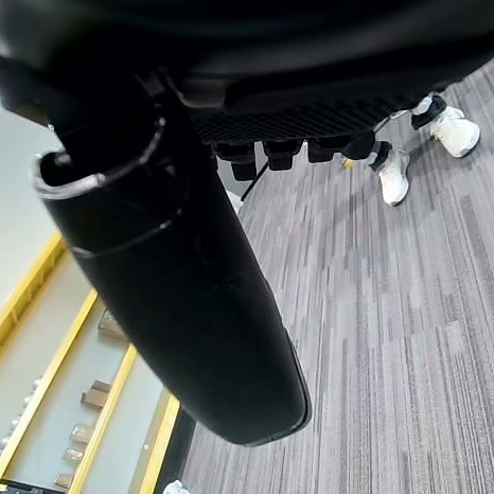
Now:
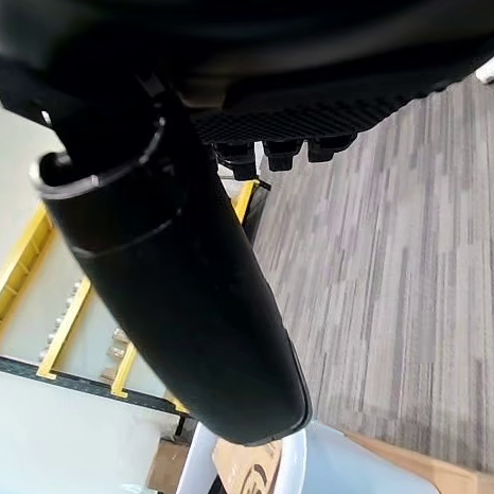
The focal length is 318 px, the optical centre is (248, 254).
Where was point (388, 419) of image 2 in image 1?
out of view
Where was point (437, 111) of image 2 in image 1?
[360, 223]
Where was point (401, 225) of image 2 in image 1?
[340, 319]
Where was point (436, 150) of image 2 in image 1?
[361, 255]
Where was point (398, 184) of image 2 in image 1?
[337, 282]
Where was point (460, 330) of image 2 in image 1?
[389, 423]
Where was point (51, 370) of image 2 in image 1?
[1, 479]
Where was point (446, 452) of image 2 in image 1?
out of view
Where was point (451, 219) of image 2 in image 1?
[376, 318]
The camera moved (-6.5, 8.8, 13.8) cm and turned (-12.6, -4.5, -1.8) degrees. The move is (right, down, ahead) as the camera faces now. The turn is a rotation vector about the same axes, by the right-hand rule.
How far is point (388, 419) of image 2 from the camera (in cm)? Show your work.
In image 1: out of view, so can't triangulate
Depth by eye ≈ 79.0 cm
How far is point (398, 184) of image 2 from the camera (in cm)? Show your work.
In image 1: (337, 282)
Lens distortion: small
Corrected for the turn = (337, 282) rotated by (12.6, 4.5, 1.8) degrees = (365, 215)
Parallax in x = 365 - 398 = -33 px
Pixels from centre = 365 - 248 = 117 px
Depth = (focal length · move right - pixels from centre · move ahead) / parallax = (318 · (-6.5) - 117 · 13.8) / (-33) = (-2067 - 1614.6) / (-33) = -3681.6 / (-33) = 111.6 cm
